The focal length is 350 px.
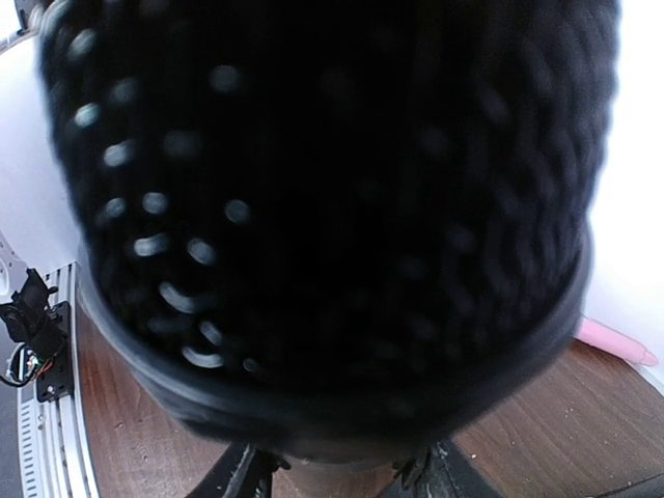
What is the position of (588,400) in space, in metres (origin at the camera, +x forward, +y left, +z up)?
(0.357, -0.338, -0.207)

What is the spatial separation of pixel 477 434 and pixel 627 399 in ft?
0.803

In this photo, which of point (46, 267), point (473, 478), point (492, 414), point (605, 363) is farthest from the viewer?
point (46, 267)

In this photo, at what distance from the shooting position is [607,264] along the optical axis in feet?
1.384

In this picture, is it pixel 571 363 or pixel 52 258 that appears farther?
pixel 52 258

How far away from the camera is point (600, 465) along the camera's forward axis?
0.288 m

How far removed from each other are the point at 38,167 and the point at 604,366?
97.9 cm

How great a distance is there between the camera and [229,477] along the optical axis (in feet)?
0.201

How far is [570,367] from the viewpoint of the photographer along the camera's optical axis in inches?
15.75

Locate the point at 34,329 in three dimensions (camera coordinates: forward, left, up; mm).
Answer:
(372, 442, -121)

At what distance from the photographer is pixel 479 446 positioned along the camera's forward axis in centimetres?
33.8

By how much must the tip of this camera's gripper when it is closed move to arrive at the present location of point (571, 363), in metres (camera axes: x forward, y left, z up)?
(0.312, -0.330, -0.111)

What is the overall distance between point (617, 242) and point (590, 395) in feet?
0.722

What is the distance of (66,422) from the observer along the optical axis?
342mm

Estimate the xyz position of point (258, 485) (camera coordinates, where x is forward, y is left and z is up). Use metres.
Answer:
(0.079, 0.021, -0.064)

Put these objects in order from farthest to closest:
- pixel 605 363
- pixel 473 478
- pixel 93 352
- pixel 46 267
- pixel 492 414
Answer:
pixel 46 267, pixel 93 352, pixel 605 363, pixel 492 414, pixel 473 478

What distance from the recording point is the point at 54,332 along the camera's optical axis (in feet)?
1.357

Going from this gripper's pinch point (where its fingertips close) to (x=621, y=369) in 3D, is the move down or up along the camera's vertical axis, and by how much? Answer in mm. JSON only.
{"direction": "down", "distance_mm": 128}

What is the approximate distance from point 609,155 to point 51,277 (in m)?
0.994

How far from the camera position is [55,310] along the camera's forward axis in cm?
48.1

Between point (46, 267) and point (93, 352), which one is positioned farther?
point (46, 267)

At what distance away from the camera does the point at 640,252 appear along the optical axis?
366mm

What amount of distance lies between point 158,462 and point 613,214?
678mm

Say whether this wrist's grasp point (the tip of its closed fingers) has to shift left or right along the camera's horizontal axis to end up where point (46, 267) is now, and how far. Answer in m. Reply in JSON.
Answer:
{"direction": "left", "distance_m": 0.606}

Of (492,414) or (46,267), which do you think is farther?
(46,267)

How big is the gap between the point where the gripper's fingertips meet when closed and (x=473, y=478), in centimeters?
4.4

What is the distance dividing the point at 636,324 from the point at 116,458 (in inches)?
29.40
